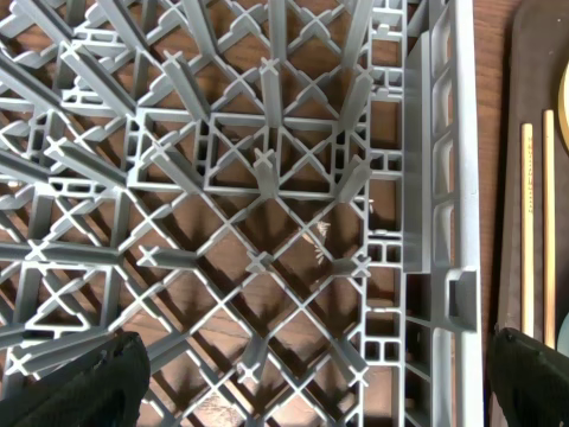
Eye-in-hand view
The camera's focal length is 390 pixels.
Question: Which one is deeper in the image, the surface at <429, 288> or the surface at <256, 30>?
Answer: the surface at <256, 30>

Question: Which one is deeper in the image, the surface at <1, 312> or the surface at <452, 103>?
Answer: the surface at <1, 312>

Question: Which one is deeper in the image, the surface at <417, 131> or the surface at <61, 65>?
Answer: the surface at <61, 65>

